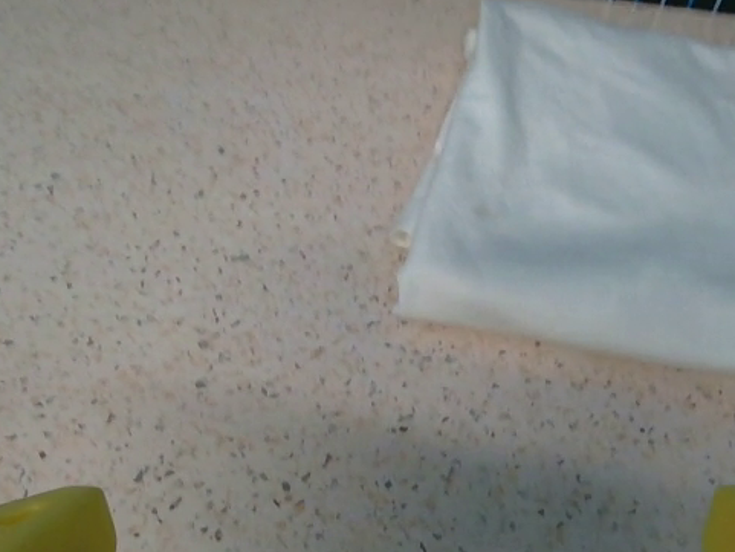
Under 10 centimeters from the camera, the t-shirts at [641, 228]? Format: JSON
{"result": false}
Estimate how far pixel [31, 190] lies from pixel [408, 230] in the physical scene. I need it in cm. No need to be exact. Format: JSON
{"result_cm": 18}
Distance between the t-shirts at [641, 228] and pixel [16, 439] please
I need it in cm. No need to be exact. Format: JSON
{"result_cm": 25}
Find the distance between pixel [700, 349] and the camera. I need it in cm. No need to be exact. Format: JSON
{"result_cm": 21}
